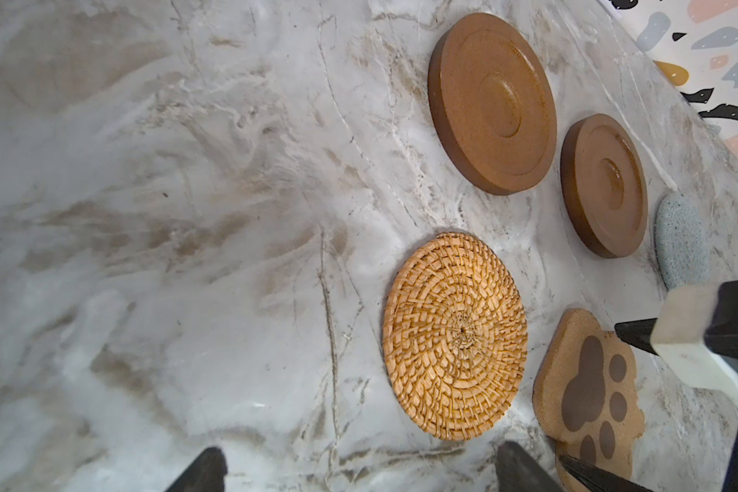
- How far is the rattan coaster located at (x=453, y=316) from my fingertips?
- About 121 millimeters.
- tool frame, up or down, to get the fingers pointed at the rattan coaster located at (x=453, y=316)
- Down.
